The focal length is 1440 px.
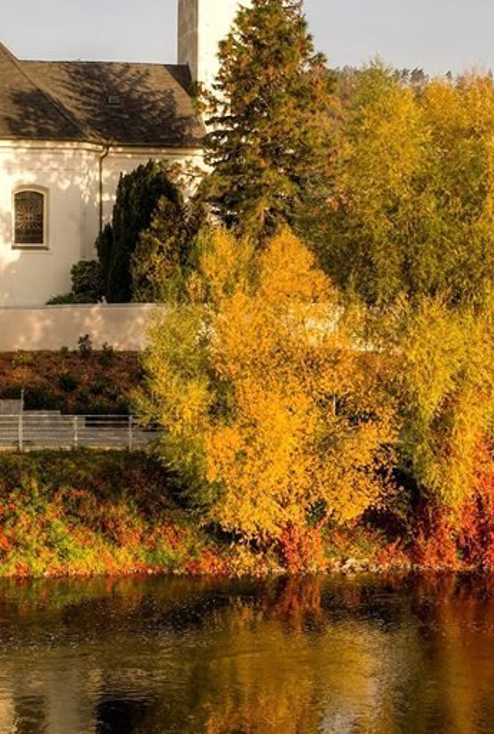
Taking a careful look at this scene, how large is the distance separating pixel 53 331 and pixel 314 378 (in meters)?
13.4

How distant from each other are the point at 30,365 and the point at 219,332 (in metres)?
10.8

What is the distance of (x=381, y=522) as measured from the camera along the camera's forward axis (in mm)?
35069

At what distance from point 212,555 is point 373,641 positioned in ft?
22.7

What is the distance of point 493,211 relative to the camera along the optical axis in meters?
34.3

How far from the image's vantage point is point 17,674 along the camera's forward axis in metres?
24.7

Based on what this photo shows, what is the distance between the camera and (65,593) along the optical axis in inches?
1213

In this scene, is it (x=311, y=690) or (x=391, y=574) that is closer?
(x=311, y=690)

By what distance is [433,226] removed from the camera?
34399mm

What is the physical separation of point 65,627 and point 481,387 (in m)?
11.8

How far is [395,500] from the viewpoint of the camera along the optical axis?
35.1 m

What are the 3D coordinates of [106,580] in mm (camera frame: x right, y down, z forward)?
(-3140, 4767, 32191)

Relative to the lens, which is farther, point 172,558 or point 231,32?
point 231,32

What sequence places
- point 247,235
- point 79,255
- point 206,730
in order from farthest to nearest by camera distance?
point 79,255, point 247,235, point 206,730

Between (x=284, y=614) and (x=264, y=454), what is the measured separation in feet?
13.6

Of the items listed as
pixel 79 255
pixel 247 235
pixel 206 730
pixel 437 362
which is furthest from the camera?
pixel 79 255

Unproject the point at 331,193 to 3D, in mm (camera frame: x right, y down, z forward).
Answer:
(2513, -5158, 42726)

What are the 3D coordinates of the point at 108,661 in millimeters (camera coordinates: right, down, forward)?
(-2472, 5242, 25643)

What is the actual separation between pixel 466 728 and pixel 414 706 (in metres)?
1.16

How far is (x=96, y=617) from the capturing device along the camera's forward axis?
2868 centimetres

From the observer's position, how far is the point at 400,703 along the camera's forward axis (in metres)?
23.7

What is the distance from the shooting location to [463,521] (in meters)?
34.9
